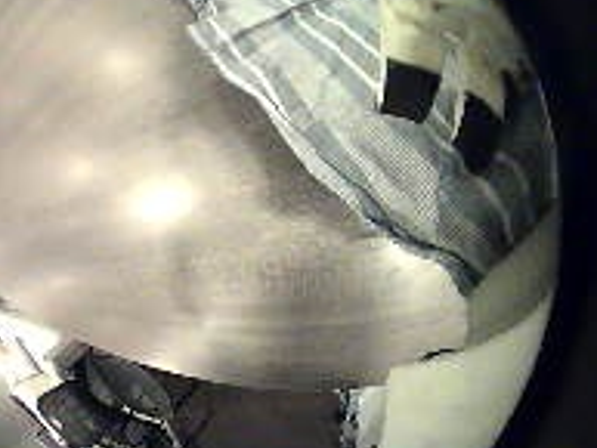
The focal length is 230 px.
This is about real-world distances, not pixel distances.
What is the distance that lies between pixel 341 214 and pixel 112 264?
0.24 meters

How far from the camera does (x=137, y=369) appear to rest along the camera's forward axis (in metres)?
0.75

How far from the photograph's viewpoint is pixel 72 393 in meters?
0.60

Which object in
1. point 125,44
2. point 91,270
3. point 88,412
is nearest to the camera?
point 125,44

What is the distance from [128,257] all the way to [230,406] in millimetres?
1815

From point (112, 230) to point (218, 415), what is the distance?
2023 millimetres

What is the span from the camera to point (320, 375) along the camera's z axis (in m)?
0.25

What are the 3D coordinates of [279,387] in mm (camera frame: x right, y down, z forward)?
(1, 189, 258)

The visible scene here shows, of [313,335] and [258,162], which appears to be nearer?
[258,162]

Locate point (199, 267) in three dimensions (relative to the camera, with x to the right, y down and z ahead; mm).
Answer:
(-88, 42, 206)

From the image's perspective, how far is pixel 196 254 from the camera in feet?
0.66

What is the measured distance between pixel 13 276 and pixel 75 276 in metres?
0.27

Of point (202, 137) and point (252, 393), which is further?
point (252, 393)

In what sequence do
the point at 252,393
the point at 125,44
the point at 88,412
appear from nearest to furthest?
the point at 125,44
the point at 88,412
the point at 252,393

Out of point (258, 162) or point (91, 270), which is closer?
point (258, 162)

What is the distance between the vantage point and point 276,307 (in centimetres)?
21.9

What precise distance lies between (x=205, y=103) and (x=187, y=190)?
0.244 feet

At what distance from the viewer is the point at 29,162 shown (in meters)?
0.15

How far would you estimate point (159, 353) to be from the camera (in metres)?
0.25

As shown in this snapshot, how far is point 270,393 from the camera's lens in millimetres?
1395

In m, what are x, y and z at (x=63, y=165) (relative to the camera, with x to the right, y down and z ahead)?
(-0.253, -0.072, 0.162)

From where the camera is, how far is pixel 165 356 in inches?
9.87

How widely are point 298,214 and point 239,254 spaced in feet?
0.20
